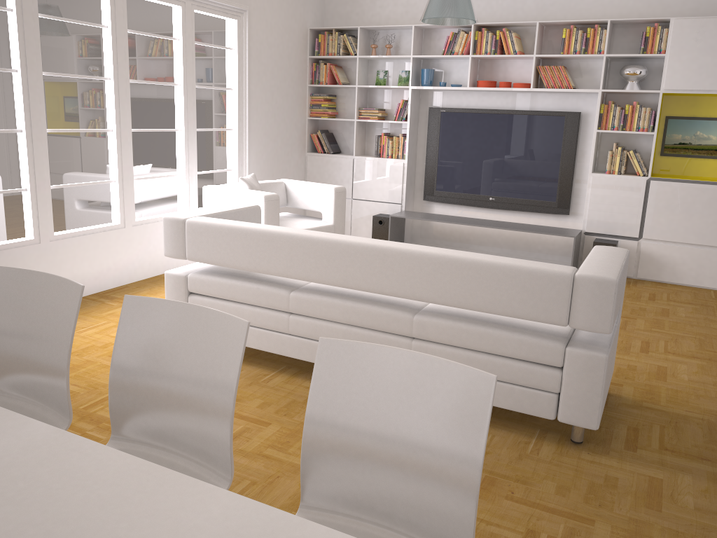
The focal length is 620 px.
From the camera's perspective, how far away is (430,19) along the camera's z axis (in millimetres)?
5122

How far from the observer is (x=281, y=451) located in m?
2.82

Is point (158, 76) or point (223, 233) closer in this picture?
point (223, 233)

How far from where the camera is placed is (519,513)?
2.44 meters

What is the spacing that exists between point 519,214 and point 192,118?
362 cm

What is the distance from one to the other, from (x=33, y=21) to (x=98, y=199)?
54.8 inches

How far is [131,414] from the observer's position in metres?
1.92

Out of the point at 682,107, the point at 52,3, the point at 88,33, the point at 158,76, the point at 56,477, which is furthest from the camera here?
the point at 682,107

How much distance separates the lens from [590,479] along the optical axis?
269 centimetres

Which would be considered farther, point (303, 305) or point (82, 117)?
point (82, 117)

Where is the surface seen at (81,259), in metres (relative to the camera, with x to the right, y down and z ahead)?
(-2.18, 0.03, 4.90)

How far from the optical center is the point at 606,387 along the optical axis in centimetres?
301

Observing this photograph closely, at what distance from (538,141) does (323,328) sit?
13.6 ft

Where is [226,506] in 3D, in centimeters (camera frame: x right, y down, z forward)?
(-27, 50, 125)

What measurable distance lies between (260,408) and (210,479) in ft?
4.70

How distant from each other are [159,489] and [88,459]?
217mm

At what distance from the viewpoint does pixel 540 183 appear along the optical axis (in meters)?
6.69

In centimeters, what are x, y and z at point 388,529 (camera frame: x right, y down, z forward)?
(8, 70, 158)

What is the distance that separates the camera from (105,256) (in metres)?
5.10

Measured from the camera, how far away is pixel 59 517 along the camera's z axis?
1.20m

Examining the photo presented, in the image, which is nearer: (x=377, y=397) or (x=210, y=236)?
(x=377, y=397)

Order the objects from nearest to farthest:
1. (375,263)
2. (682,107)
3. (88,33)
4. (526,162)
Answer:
1. (375,263)
2. (88,33)
3. (682,107)
4. (526,162)

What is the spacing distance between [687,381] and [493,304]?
1.66 metres
